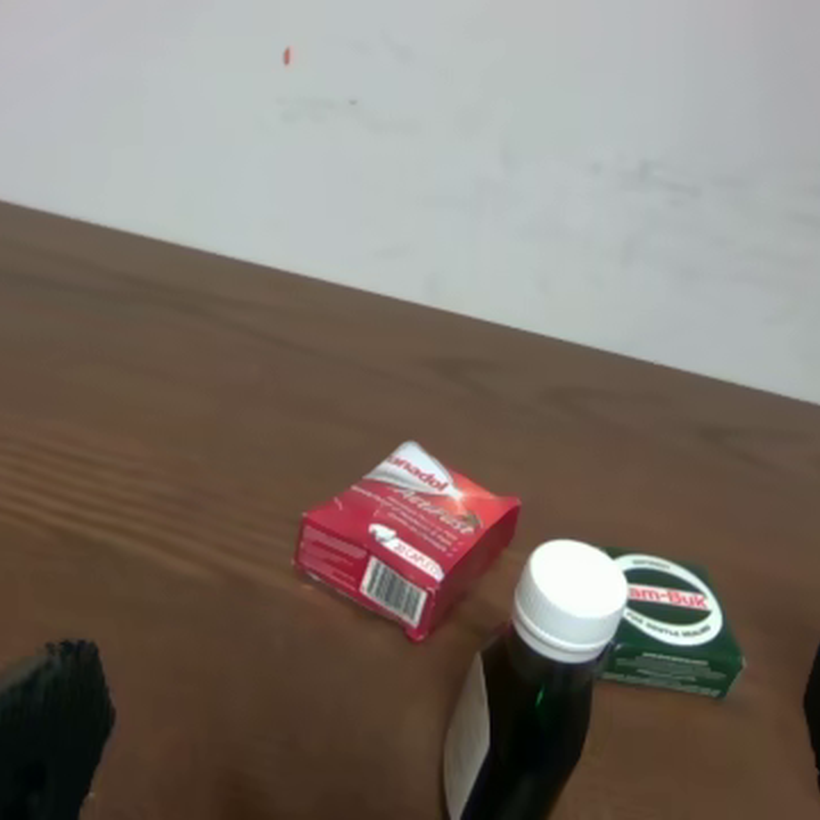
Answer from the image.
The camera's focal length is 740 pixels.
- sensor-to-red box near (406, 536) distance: 32cm
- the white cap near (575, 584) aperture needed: 3cm
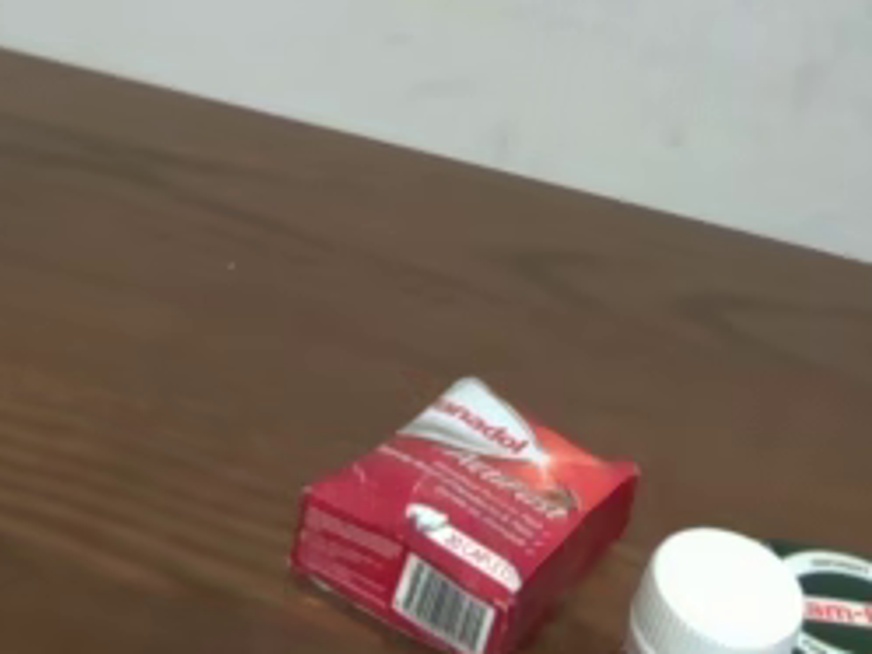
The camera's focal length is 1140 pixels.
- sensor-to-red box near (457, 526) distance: 32cm
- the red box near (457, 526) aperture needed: 7cm
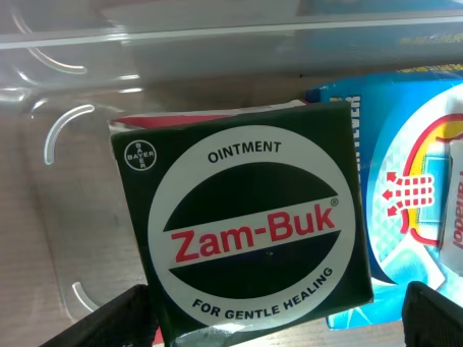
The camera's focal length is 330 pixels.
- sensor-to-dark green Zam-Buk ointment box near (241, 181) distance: 8cm
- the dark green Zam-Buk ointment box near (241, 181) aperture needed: 6cm
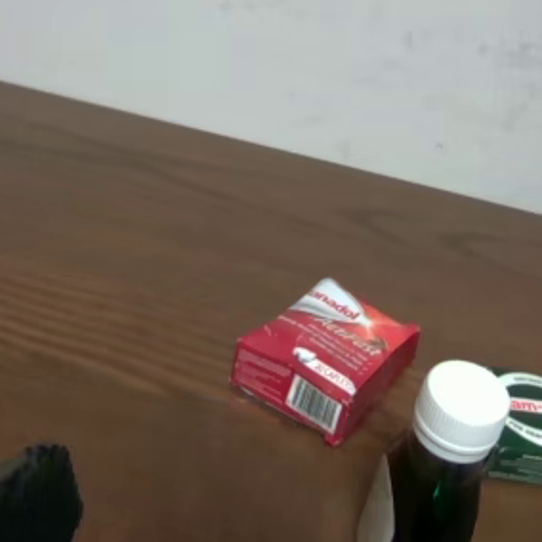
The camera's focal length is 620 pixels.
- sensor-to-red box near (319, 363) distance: 32cm
